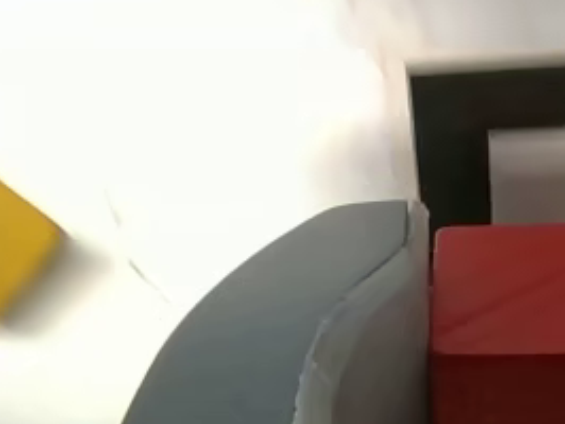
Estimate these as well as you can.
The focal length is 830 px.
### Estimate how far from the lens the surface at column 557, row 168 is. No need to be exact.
The camera is 20 cm from the surface at column 557, row 168.

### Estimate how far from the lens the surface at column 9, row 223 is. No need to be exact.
The camera is 22 cm from the surface at column 9, row 223.

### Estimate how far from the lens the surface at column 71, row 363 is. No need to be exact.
The camera is 25 cm from the surface at column 71, row 363.

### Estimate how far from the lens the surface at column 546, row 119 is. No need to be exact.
The camera is 19 cm from the surface at column 546, row 119.

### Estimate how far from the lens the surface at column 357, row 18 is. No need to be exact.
The camera is 19 cm from the surface at column 357, row 18.

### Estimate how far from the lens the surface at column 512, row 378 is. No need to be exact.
The camera is 11 cm from the surface at column 512, row 378.

